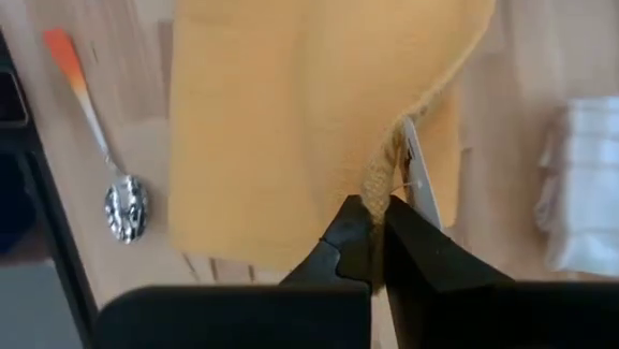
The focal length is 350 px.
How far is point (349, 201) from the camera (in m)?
0.101
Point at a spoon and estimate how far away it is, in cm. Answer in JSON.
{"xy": [127, 194], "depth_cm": 27.8}
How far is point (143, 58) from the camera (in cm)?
27.8
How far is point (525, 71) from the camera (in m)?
0.330
